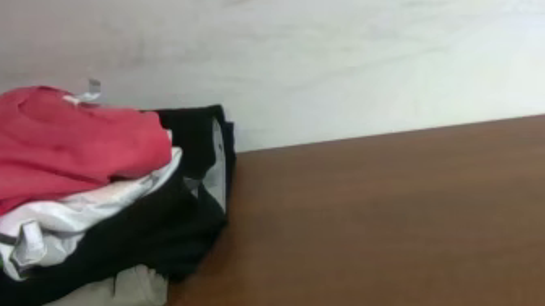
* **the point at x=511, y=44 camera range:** 0.581 metres
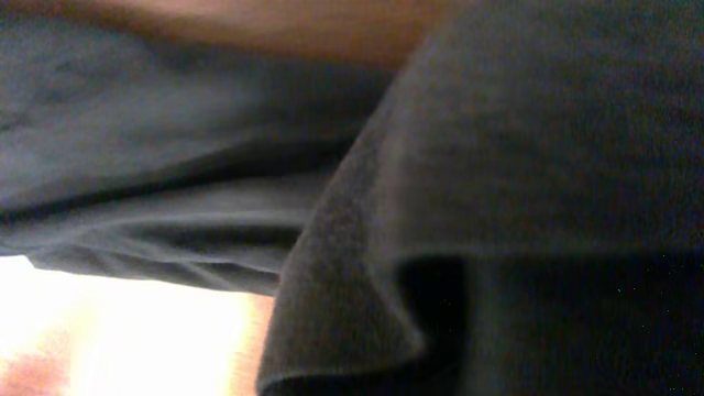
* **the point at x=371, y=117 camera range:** 0.149 metres
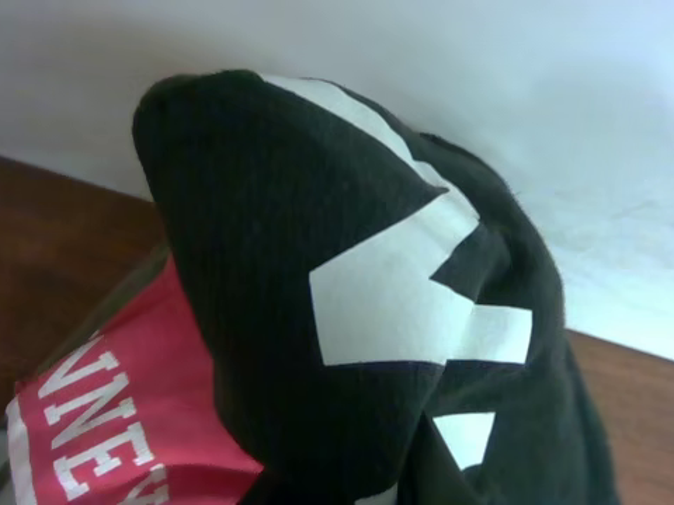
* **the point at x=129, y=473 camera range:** 0.216 metres
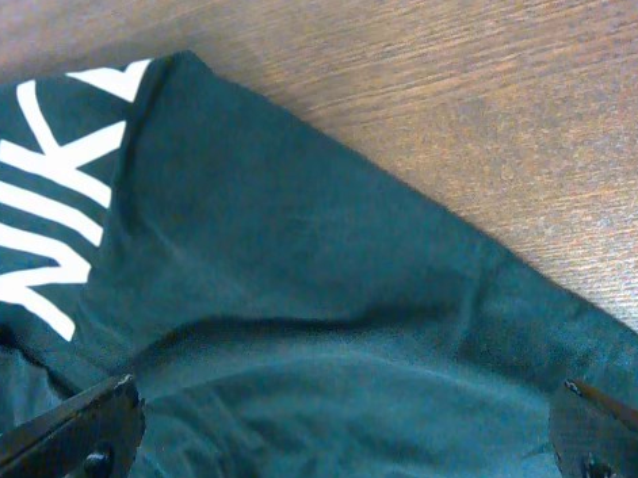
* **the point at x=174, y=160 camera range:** 0.312 metres
